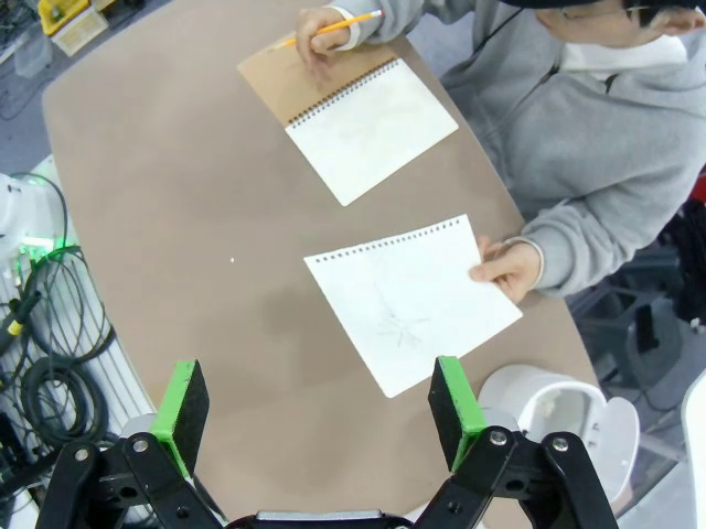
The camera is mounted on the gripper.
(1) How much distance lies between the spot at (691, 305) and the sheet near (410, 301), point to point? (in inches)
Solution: 50.2
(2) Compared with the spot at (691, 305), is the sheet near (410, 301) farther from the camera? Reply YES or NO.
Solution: NO
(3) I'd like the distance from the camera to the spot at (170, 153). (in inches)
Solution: 20.9
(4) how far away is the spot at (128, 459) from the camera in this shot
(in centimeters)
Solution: 8.2
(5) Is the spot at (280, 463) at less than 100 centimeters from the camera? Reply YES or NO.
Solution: YES
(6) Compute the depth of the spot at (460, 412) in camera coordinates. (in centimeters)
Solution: 10.8
